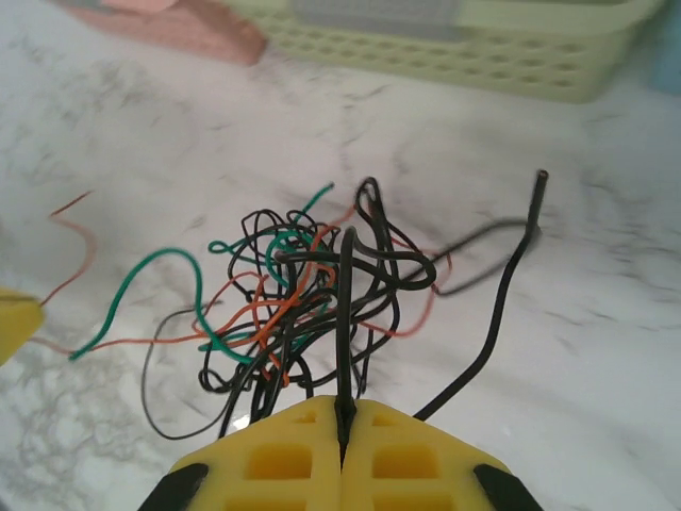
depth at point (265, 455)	71mm
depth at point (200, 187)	307mm
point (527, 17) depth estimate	151mm
